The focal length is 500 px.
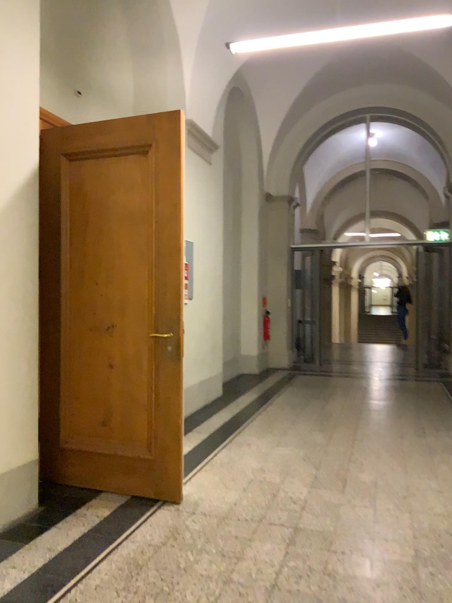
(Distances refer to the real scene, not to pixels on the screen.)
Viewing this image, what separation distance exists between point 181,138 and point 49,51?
1386 millimetres

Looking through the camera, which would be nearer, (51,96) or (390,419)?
(51,96)

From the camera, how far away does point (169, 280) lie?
302cm

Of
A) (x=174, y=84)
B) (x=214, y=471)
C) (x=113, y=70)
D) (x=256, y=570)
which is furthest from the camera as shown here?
(x=174, y=84)

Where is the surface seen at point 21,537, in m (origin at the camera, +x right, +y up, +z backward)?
(-1.03, -1.23, -2.53)

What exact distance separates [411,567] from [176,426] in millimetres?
1452

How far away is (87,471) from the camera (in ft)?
10.7

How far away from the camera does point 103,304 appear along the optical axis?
322 centimetres

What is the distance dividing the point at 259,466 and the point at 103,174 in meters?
2.27

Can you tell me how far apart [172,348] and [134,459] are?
75 cm

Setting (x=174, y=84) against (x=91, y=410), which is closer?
(x=91, y=410)

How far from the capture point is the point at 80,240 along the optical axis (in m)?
3.27

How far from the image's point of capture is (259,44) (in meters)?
3.56

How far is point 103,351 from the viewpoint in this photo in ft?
10.6

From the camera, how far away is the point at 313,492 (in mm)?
3102

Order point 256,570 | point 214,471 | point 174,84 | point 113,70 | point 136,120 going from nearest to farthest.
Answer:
point 256,570, point 136,120, point 214,471, point 113,70, point 174,84

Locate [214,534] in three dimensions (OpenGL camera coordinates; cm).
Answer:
(-6, -123, -256)

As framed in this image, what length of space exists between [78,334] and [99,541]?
4.26 feet

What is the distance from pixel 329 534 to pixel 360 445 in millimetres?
1608

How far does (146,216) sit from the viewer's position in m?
3.11

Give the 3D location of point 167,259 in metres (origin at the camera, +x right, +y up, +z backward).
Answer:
(-0.35, 0.22, -3.02)

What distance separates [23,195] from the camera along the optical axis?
2.84 meters

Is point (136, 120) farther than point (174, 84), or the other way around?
point (174, 84)
